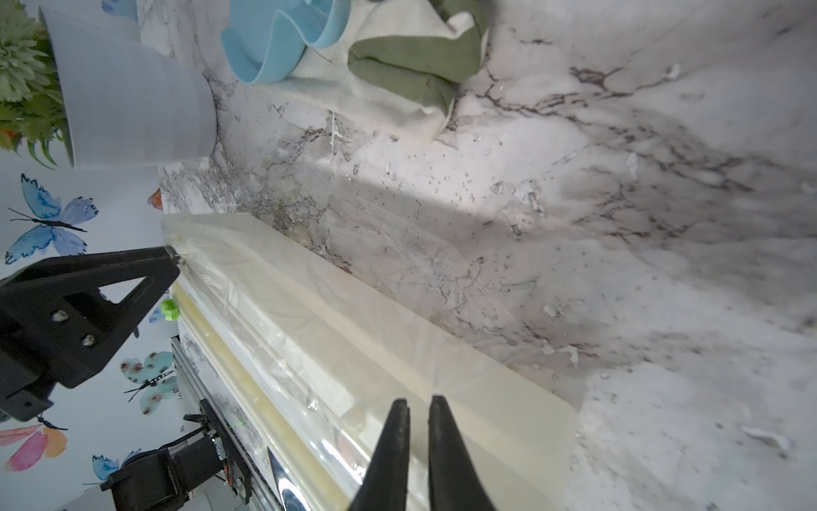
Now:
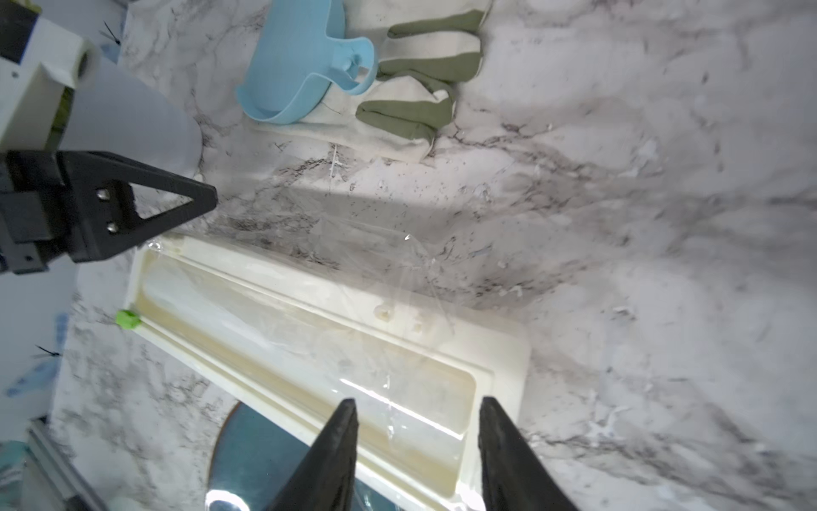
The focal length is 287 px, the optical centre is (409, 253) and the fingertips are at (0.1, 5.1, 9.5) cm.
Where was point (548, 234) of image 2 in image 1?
[636, 282]
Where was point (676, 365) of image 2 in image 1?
out of view
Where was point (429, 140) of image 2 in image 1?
[444, 108]
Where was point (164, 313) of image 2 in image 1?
[193, 311]
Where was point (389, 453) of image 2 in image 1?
out of view
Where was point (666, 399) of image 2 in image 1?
out of view
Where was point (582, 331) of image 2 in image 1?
[673, 440]
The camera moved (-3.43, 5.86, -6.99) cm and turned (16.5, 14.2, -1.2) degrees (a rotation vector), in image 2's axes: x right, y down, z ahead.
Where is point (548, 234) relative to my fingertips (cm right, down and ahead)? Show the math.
Match in image 1: (636, 282)
Lens distortion: small
Without the rotation = (636, 282) rotated by (-16.5, -14.2, 1.2) degrees = (547, 364)
Disparity in y = 364 - 234 = 130 px
Pixels from centre = 364 - 253 = 111 px
Depth = (focal length × move down - pixels from centre × move ahead) / disparity = (287 × 5.86 - 111 × (-6.99)) / 130 = (1681.82 - (-775.89)) / 130 = 2457.71 / 130 = 18.9 cm
Right of the camera = (x - centre x) × depth / focal length = (548 - 409) × 18.9 / 287 = 9.2 cm
Down from the camera = (y - centre y) × depth / focal length = (234 - 253) × 18.9 / 287 = -1.3 cm
From the fingertips = (right, down, depth) - fingertips = (9.2, -1.3, 18.9) - (0.1, 5.1, 9.5) = (9.1, -6.4, 9.4) cm
Between the fingers? no
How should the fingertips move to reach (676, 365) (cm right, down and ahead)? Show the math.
Match in image 1: out of view, so can't triangulate
Estimated depth ≈ 16.1 cm
Right of the camera ≈ 15.0 cm
Down from the camera ≈ 5.9 cm
From the fingertips = (right, down, depth) - fingertips = (15.0, 5.9, 16.1) - (0.1, 5.1, 9.5) = (14.9, 0.8, 6.6) cm
Between the fingers? no
